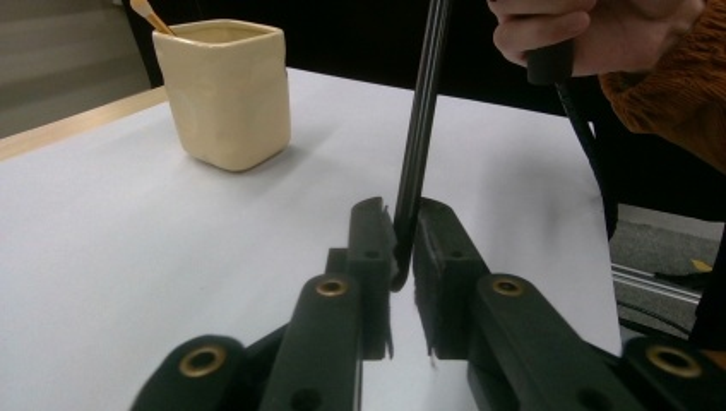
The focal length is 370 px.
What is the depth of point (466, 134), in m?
0.42
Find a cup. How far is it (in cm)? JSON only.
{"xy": [223, 55], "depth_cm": 26.7}
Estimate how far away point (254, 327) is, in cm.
20.3
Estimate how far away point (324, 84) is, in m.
0.54
